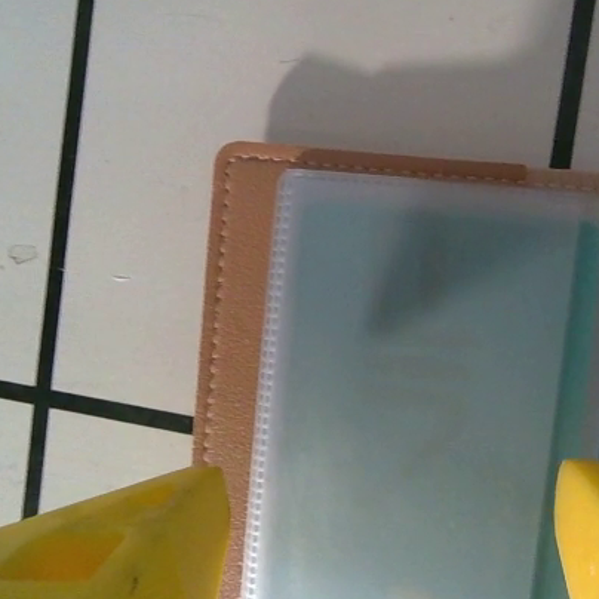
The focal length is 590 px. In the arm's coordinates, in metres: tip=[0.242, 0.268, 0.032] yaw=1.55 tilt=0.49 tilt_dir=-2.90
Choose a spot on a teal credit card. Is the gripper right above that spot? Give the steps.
Teal credit card: at (417, 344)
Going straight down, the gripper lands at: (399, 468)
Error right in the picture: about 0.005 m
Error up in the picture: about 0.023 m
Picture right, in the arm's axes = (cos(yaw), sin(yaw)) = (cos(1.55), sin(1.55)) = (0.021, 1.000)
Picture up, in the arm's axes = (-sin(yaw), cos(yaw)) = (-1.000, 0.021)
Move = error right * picture right + error up * picture up = 0.005 * (0.021, 1.000) + 0.023 * (-1.000, 0.021) = (-0.023, 0.005) m
Target = tip + move = (0.242, 0.268) + (-0.023, 0.005) = (0.219, 0.273) m
Length of the move = sqrt((-0.023)^2 + 0.005^2) = 0.024 m
Lined up (within 0.02 m)? 0.024 >= 0.02, so no
